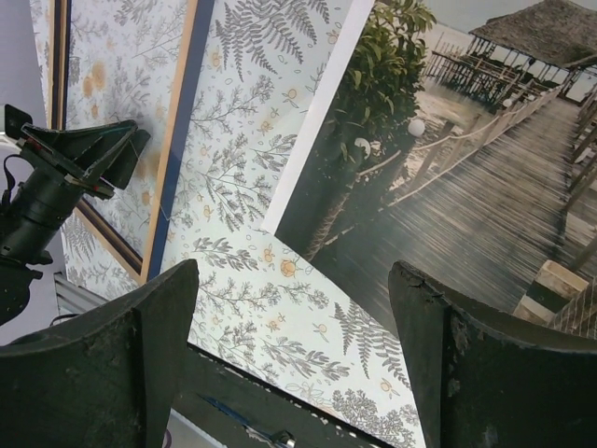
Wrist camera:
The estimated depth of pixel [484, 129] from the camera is 23.2 centimetres.
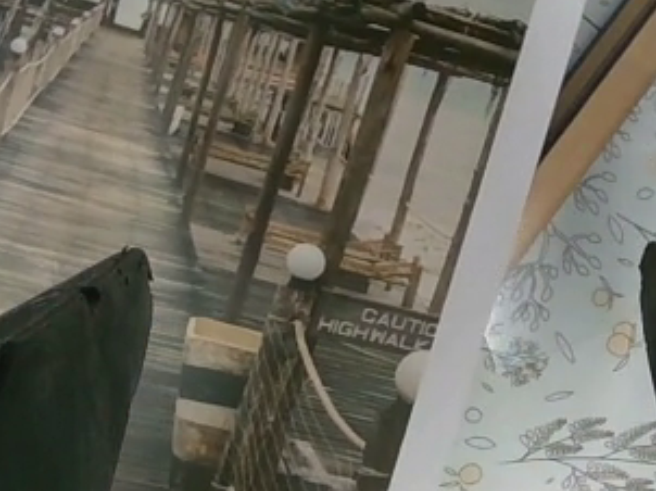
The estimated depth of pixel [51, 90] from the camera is 26.2 centimetres.
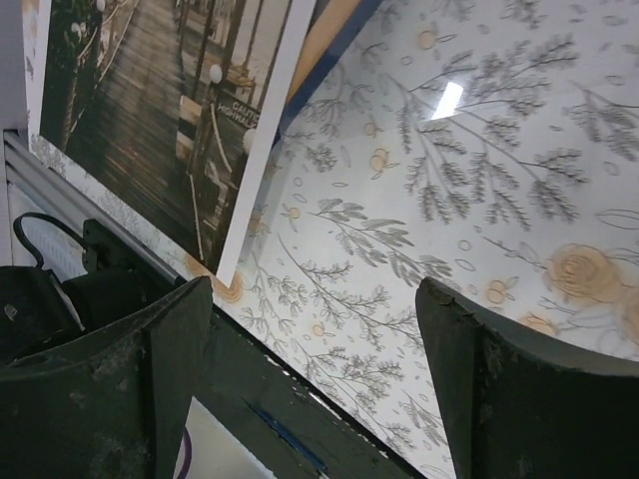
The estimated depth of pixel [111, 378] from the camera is 7.9 centimetres.
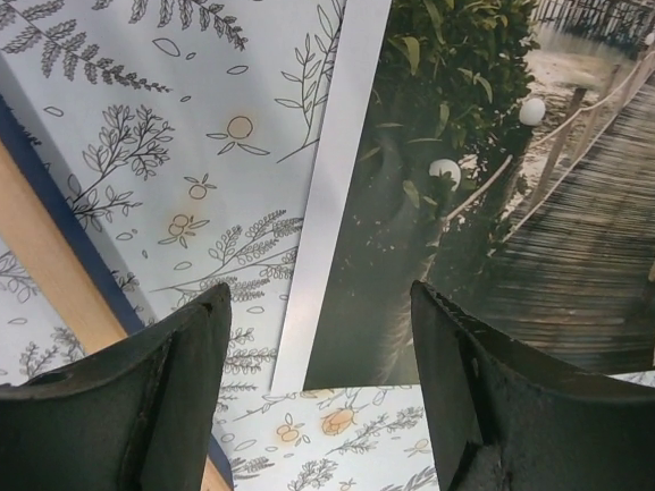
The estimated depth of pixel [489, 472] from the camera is 8.0 centimetres.
